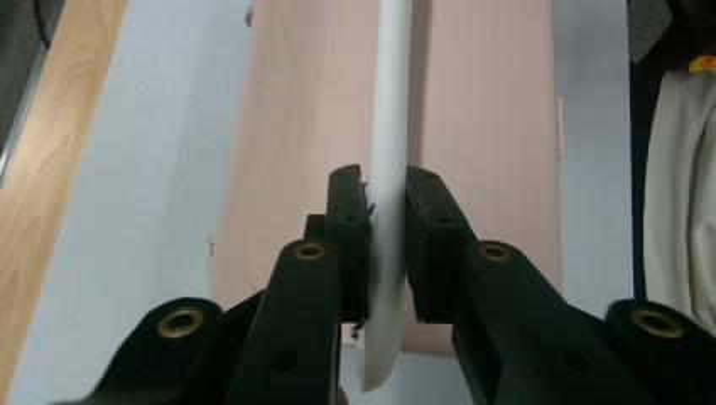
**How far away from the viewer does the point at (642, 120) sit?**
18.1 inches

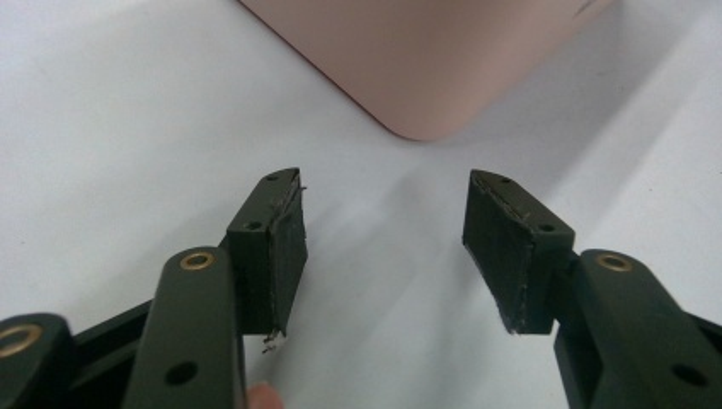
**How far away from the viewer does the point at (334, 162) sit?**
5.3 inches

